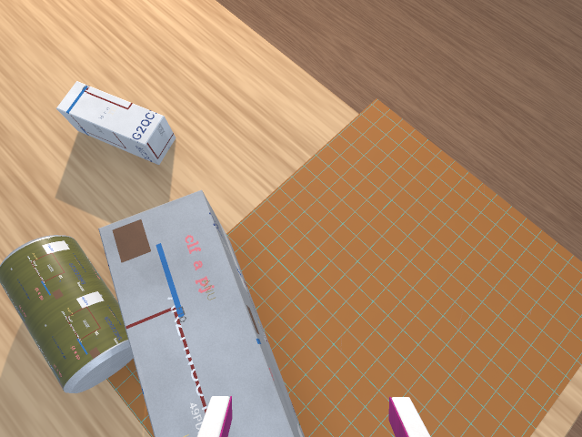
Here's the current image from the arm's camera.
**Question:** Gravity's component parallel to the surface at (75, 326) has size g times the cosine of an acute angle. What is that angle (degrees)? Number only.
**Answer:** 76

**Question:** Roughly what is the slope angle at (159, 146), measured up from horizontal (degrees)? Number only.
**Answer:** 90

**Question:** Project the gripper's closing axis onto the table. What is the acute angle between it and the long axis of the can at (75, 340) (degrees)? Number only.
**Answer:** 50

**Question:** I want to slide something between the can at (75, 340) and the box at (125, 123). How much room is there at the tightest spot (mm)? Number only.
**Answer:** 106

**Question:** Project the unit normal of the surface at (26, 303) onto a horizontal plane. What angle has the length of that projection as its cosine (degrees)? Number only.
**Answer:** 65

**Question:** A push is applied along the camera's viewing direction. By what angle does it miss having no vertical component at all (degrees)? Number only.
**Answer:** 71

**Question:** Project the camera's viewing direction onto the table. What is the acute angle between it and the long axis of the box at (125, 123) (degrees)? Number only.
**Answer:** 66

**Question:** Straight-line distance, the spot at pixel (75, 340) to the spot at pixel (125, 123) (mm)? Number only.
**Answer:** 206

